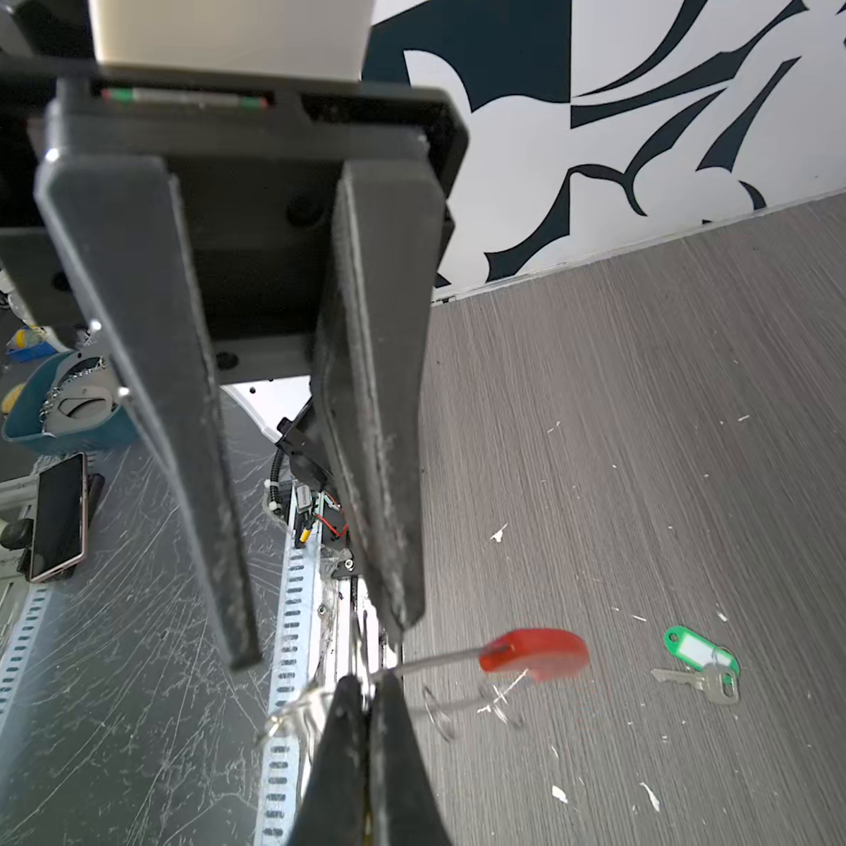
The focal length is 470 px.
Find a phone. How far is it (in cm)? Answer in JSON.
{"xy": [60, 500], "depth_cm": 65.2}
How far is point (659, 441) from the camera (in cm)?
45.3
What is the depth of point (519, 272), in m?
0.697
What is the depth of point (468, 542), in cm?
46.6
